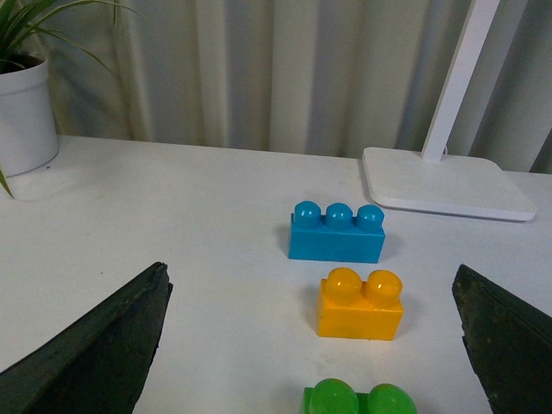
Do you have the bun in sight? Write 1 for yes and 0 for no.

0

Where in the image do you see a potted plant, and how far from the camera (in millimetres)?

[23, 103], 462 mm

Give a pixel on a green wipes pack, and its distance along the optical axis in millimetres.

not in the image

